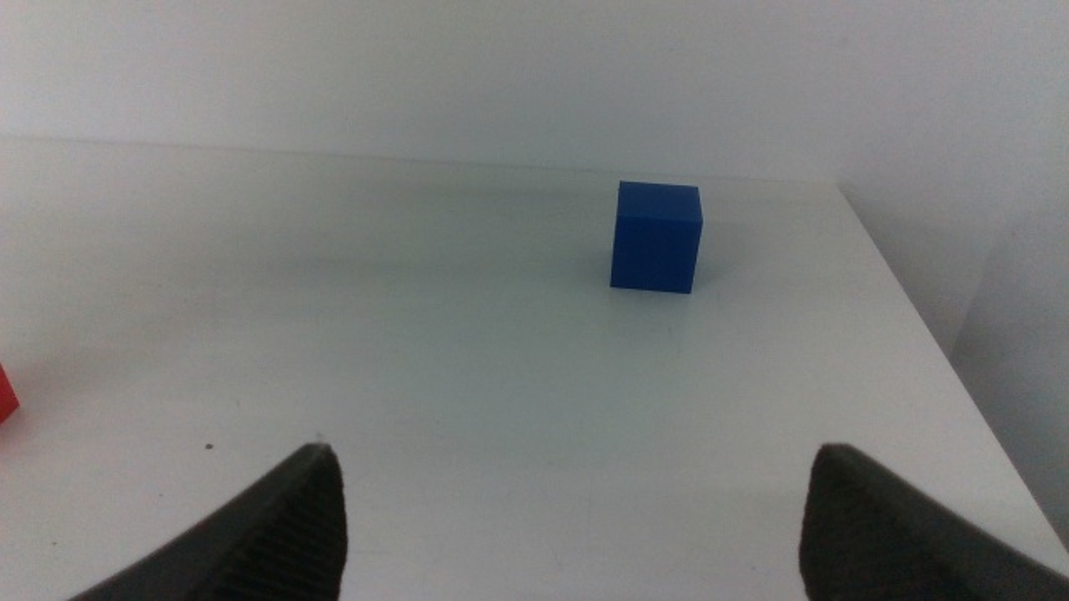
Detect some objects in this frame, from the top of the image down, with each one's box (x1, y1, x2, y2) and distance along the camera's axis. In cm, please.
blue cube: [611, 182, 703, 294], 44.2 cm
red block: [0, 366, 20, 422], 35.6 cm

